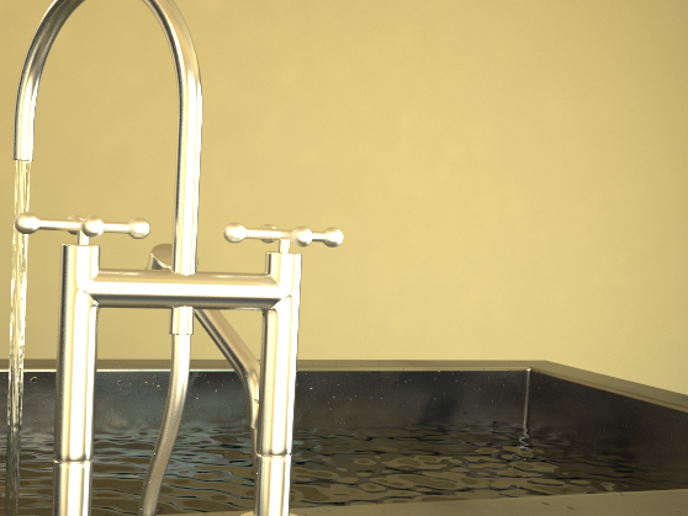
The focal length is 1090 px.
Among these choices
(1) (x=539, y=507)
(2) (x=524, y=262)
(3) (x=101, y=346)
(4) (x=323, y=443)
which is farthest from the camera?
(2) (x=524, y=262)

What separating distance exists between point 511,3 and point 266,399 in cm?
412

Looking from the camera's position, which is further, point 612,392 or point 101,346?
point 101,346

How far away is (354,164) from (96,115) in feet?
3.48

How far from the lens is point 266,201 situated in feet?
14.3

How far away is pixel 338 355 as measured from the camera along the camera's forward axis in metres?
4.51

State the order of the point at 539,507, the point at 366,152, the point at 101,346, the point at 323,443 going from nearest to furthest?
the point at 539,507, the point at 323,443, the point at 101,346, the point at 366,152

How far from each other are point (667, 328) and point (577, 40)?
4.60 ft

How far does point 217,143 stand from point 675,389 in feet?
8.14

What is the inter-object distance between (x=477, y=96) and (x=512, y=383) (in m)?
2.81

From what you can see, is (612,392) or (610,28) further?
(610,28)

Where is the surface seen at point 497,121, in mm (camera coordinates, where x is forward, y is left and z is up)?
(4743, -658, 587)

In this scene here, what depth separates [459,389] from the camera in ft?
6.61

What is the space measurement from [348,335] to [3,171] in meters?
1.52

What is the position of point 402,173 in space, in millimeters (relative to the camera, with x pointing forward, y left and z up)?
(4585, -243, 354)

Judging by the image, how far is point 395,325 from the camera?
4.61 m

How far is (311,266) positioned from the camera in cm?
445

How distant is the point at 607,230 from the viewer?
499 cm

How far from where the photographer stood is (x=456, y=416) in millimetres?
2013

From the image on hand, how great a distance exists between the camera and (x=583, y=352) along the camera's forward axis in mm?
4974

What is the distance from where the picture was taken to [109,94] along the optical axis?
4.11 m

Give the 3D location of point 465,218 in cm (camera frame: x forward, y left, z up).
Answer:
(471, -52, 17)

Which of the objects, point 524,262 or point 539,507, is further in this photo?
point 524,262
